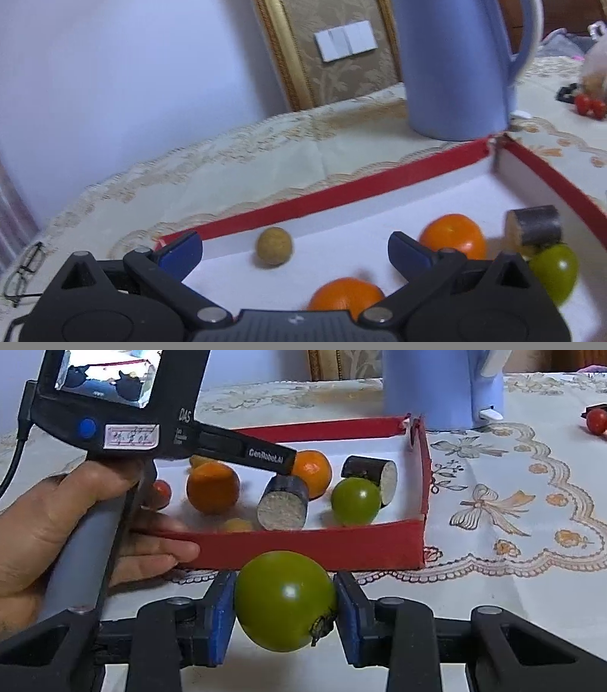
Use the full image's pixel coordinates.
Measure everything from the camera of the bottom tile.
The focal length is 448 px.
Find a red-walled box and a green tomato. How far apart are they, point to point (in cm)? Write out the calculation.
Red-walled box: at (385, 426), depth ≈ 41.4 cm
Green tomato: at (285, 600), depth ≈ 12.0 cm
Offset across the image ≈ 12.3 cm
Depth offset = 41.4 - 12.0 = 29.4 cm
Straight-line distance = √(offset across the image² + depth offset²) = √(12.3² + 29.4²) = 31.9 cm
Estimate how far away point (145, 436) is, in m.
0.21
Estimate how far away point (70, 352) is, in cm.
20.9
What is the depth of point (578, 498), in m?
0.29
